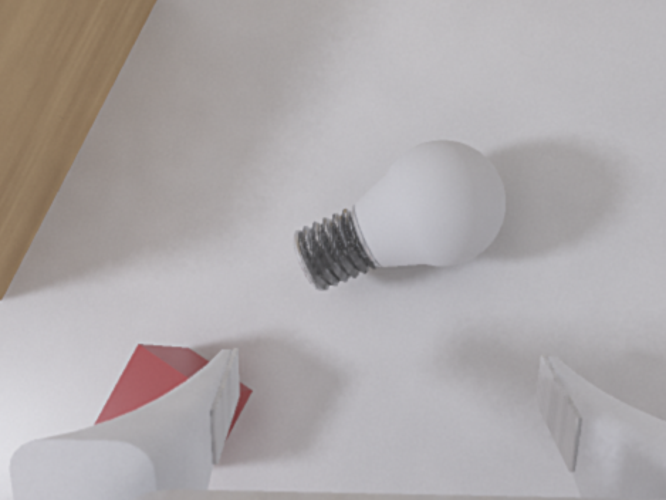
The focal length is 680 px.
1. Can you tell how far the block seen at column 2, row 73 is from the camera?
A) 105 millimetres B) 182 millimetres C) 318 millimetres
B
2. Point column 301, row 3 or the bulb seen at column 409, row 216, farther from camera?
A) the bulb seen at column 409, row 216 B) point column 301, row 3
B
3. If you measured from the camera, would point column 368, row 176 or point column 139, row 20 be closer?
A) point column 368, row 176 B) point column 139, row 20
A
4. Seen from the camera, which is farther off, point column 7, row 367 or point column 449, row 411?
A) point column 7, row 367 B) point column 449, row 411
A
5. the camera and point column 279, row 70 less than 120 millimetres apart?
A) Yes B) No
B
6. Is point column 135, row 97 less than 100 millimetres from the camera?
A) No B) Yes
A
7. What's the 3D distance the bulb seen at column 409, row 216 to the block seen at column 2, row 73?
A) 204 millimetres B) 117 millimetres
B
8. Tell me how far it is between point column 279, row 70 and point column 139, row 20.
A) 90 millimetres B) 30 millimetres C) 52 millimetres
C
